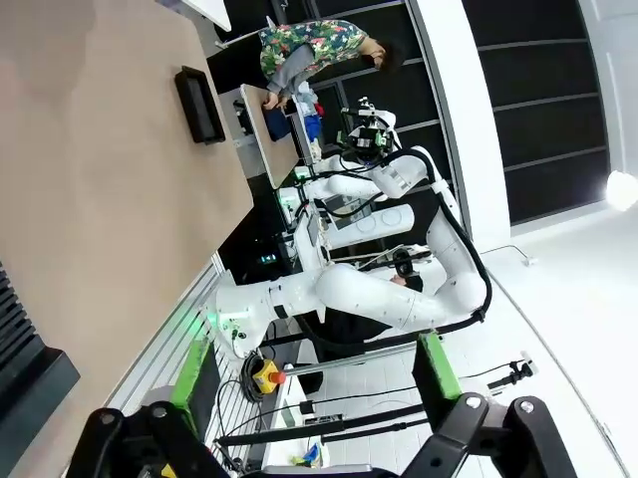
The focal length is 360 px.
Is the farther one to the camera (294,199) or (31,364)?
(294,199)

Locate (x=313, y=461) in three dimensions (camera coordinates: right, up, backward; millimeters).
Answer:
(-16, -726, -1059)

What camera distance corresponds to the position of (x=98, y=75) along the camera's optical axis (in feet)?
1.399

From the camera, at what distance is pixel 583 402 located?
2046 mm

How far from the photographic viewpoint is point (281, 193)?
198.9 centimetres

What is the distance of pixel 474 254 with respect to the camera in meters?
0.862

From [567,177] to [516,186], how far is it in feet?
3.190

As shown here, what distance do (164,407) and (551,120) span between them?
5.801 meters

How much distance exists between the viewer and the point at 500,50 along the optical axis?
159.78 inches

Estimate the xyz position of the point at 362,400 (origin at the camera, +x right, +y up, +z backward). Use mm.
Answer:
(405, -1436, -3094)

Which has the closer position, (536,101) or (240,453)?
(240,453)

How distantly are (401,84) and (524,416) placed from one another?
4.920m

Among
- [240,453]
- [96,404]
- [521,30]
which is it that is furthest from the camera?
[521,30]

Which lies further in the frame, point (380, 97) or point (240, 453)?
point (380, 97)

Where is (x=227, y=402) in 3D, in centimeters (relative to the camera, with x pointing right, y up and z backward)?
(-23.4, -40.9, -85.4)

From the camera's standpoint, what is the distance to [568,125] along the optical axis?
432.1cm

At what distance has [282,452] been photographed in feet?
3.134

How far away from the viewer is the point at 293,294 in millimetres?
923

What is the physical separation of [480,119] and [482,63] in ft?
2.688

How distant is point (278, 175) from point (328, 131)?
2.945m

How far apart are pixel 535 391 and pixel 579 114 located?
14.117 ft

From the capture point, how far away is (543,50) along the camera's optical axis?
3.982 meters

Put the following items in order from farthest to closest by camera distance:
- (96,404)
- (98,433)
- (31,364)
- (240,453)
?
(240,453) > (96,404) > (31,364) > (98,433)
